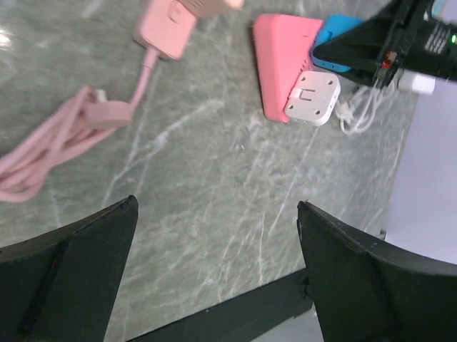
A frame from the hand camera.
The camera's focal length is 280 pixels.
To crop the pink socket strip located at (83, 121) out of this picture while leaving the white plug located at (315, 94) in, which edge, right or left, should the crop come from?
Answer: left
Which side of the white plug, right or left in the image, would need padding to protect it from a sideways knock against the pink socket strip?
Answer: left
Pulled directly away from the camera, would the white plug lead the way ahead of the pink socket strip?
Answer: yes
